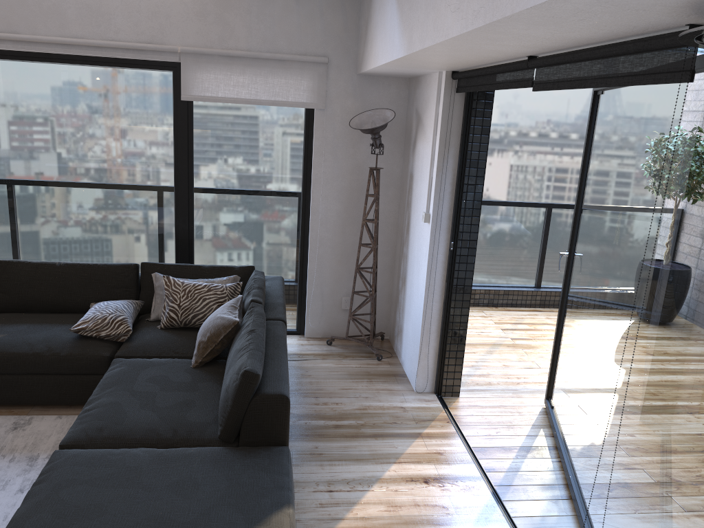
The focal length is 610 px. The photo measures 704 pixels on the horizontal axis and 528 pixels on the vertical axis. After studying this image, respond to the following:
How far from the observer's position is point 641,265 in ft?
7.92

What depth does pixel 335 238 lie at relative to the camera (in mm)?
4752

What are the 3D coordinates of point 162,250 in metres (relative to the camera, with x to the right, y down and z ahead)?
(-1.46, -0.18, 4.70)

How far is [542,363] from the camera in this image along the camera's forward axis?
480 centimetres

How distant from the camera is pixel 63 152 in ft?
14.5

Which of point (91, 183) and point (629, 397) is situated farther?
point (91, 183)

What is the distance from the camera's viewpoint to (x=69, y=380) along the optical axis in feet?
11.5

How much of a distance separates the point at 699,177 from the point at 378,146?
2648mm

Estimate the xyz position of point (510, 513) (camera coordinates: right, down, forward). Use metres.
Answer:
(0.76, 1.16, 2.94)

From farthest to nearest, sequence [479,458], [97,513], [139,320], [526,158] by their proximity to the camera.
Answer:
[526,158] → [139,320] → [479,458] → [97,513]

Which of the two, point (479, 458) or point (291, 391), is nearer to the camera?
point (479, 458)

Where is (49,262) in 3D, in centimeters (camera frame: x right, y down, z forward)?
(-204, -7, 412)

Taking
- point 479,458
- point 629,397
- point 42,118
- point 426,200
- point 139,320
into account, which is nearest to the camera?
point 629,397

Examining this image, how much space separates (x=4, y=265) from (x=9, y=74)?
4.42 ft

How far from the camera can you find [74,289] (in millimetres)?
4077

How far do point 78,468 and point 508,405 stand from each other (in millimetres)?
2684

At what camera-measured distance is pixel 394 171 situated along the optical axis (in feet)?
15.3

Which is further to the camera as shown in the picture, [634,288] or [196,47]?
[196,47]

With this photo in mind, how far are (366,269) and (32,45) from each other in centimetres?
278

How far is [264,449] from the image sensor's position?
8.66 ft

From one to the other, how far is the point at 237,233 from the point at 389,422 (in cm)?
196

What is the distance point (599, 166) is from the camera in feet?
10.8

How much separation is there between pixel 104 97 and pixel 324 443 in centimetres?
290
